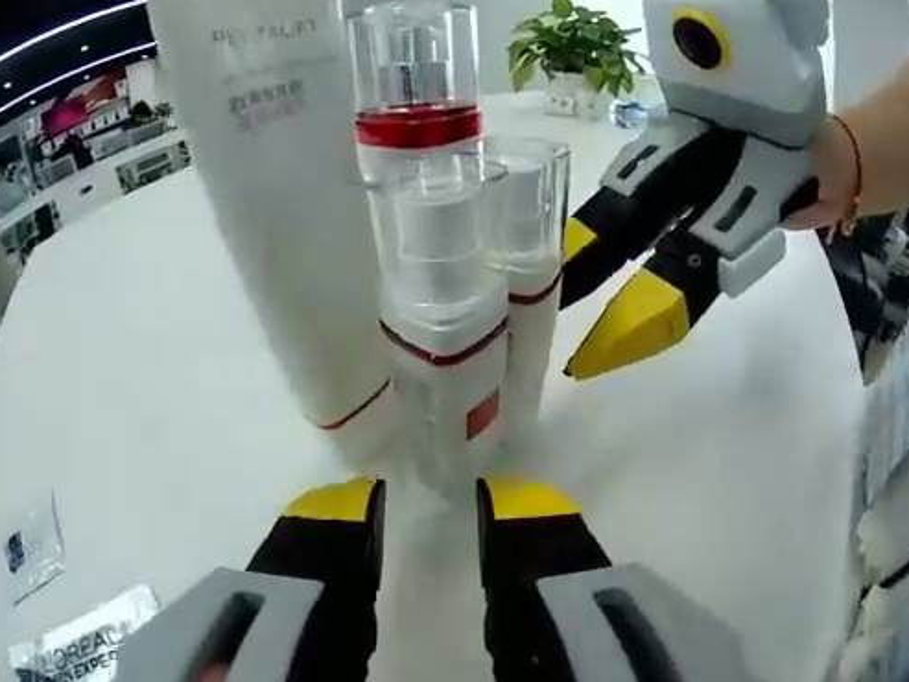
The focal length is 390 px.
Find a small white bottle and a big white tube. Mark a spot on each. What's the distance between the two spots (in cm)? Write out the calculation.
Small white bottle: pixel (445, 299), depth ≈ 8.5 cm
Big white tube: pixel (247, 26), depth ≈ 6.9 cm
Offset across the image ≈ 8.0 cm
Depth offset = 8.5 − 6.9 = 1.6 cm
Distance = √(offset across the image² + depth offset²) = √(8.0² + 1.6²) = 8.2 cm
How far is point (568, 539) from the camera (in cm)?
6.5
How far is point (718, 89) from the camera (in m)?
0.101
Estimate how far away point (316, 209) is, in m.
0.099
